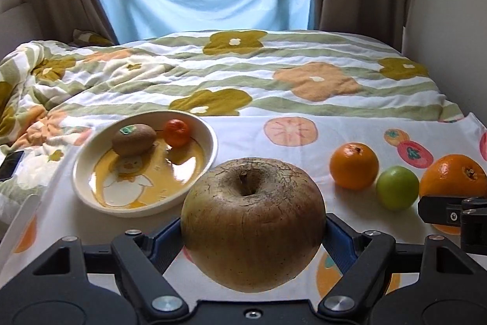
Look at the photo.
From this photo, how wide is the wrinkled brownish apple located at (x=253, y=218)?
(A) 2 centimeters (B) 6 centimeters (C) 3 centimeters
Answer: B
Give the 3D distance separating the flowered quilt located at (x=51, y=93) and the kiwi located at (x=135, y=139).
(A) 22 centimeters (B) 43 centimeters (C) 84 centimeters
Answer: C
